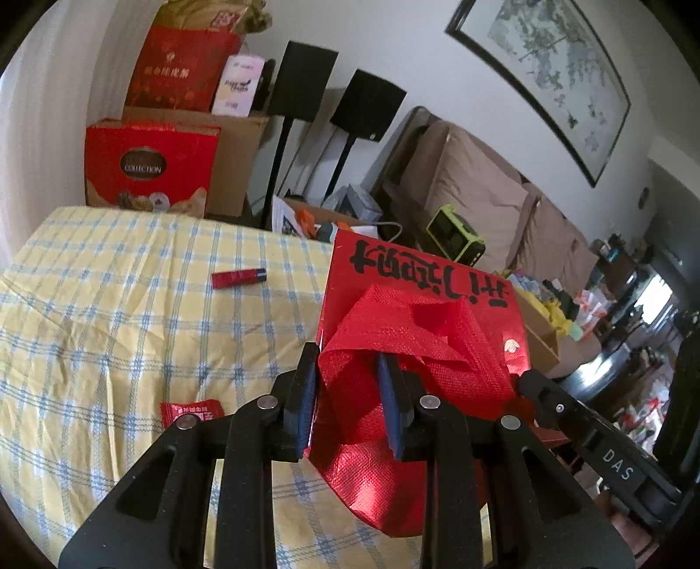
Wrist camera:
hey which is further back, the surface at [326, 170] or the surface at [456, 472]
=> The surface at [326, 170] sits farther back.
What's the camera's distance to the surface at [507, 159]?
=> Roughly 112.3 cm.
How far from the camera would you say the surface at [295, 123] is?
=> 87.9 cm.
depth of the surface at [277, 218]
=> 62.5 cm.
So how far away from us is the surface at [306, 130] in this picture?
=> It's roughly 90.6 cm from the lens.
